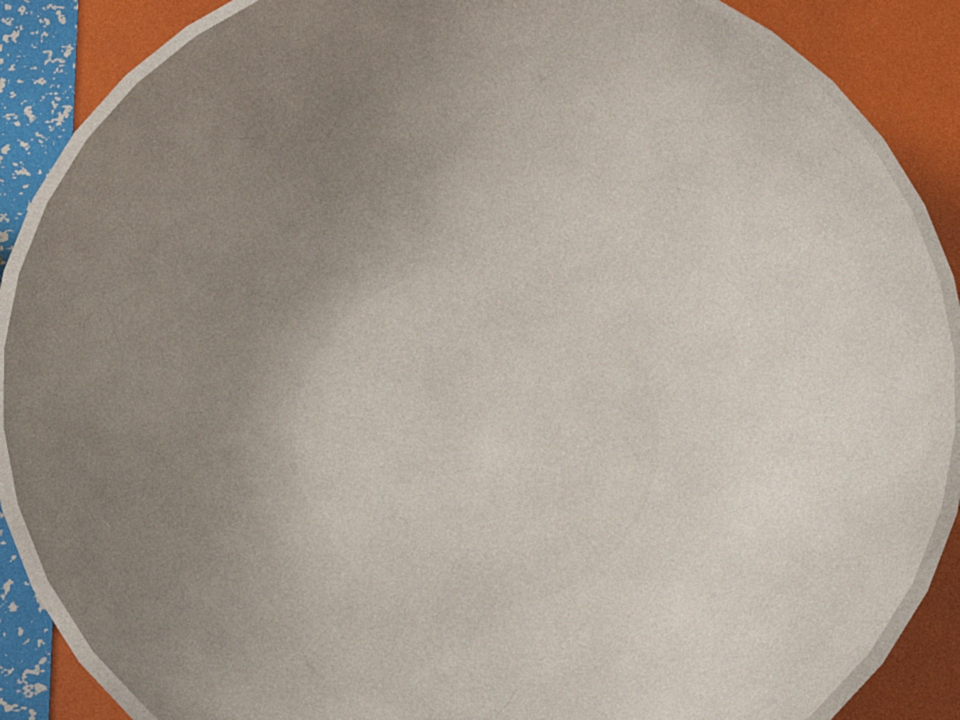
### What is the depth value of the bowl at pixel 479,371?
40.8 cm

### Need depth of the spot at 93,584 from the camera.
35.5 cm

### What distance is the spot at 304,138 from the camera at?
41.0 cm

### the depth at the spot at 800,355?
39.6 cm

